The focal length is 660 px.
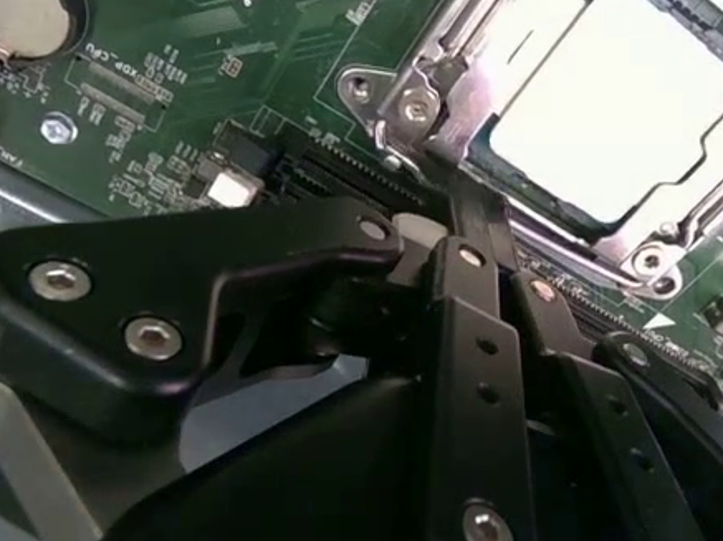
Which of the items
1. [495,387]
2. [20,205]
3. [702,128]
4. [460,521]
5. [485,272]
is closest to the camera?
[460,521]

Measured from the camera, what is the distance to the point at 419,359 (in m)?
0.093

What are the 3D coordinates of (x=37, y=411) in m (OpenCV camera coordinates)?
(-0.034, 0.015, 0.072)

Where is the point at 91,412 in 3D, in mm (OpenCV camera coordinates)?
(-28, 15, 70)

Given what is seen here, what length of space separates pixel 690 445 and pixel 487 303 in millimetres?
39

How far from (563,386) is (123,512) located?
6.1 centimetres

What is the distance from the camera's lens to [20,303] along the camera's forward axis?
70mm

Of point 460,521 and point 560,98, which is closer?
point 460,521

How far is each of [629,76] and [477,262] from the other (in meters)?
0.053

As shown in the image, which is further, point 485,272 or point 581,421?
point 485,272

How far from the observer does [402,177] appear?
6.18 inches

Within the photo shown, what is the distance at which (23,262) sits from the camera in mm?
75

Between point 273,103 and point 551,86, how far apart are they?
2.44 inches

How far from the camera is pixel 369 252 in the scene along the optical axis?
0.107 meters

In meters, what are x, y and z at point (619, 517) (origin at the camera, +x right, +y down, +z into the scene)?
(0.029, 0.028, 0.073)

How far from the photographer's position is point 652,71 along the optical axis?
0.130 meters

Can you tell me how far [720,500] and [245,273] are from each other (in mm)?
76

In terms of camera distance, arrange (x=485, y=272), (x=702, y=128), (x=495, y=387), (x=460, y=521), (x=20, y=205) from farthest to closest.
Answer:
(x=20, y=205) > (x=702, y=128) > (x=485, y=272) > (x=495, y=387) > (x=460, y=521)

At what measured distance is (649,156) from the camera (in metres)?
0.142

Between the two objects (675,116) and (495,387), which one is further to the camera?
(675,116)

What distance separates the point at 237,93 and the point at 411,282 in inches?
2.60

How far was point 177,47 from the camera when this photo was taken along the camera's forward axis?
0.144 metres

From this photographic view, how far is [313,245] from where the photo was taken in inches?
3.98
